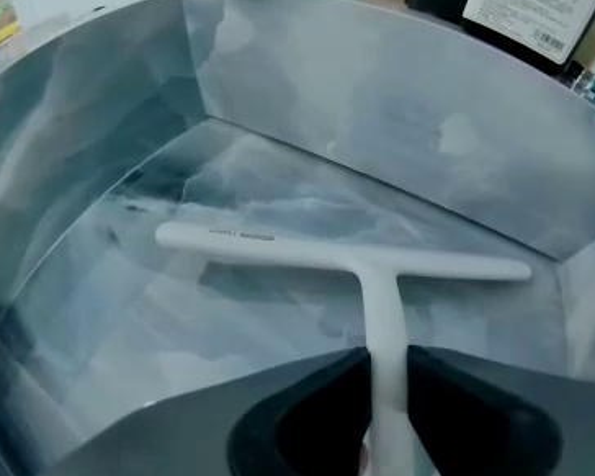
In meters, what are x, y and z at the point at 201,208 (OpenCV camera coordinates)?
(-0.074, -0.022, 0.195)

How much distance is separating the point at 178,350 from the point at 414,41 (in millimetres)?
227

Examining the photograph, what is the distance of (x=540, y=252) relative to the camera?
0.481 ft

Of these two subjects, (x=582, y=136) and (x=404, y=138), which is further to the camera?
(x=404, y=138)

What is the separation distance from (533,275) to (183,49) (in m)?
0.37

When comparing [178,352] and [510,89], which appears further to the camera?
[178,352]

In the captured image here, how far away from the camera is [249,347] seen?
14.7 cm

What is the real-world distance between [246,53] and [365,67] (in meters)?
0.10

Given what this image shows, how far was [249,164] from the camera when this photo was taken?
0.22m

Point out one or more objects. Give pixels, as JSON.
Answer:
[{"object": "squeegee", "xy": [348, 254]}]

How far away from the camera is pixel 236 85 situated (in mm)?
211

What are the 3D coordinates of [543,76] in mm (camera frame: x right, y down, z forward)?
(123, -90, 72)

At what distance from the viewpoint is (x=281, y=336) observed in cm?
14.6

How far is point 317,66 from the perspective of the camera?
0.509ft

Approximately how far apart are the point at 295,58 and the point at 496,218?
20.2 centimetres

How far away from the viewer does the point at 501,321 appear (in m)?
0.12

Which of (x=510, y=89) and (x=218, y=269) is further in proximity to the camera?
(x=218, y=269)

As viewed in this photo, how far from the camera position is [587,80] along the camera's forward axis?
0.07 metres
